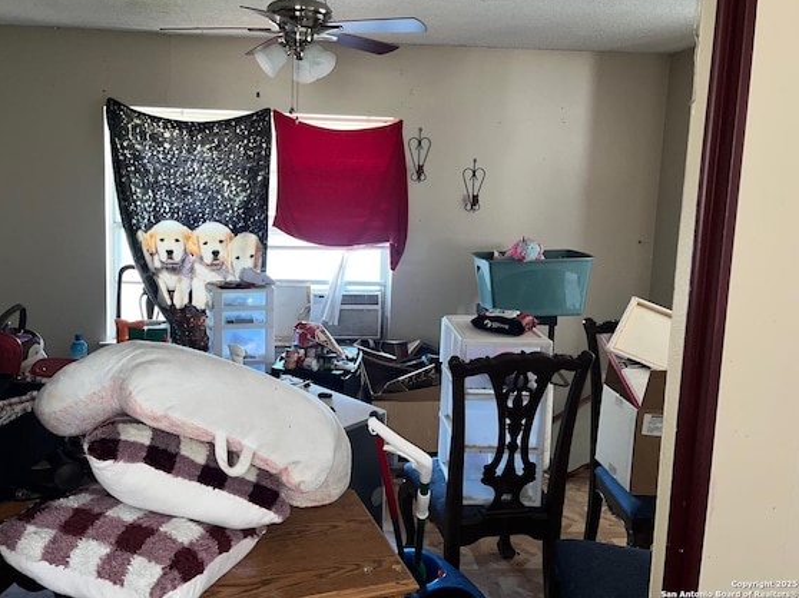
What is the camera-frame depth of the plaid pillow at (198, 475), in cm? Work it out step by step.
Edges: (84, 448), (288, 510)
Physical size across the line of sight ~ 35.6 cm
Size in pixels = sqrt((288 - 84)**2 + (510 - 448)**2) = 213 px
Focal length ~ 660 px
Depth = focal length * physical size / size in pixels = 660 * 35.6 / 213 = 110.3 cm
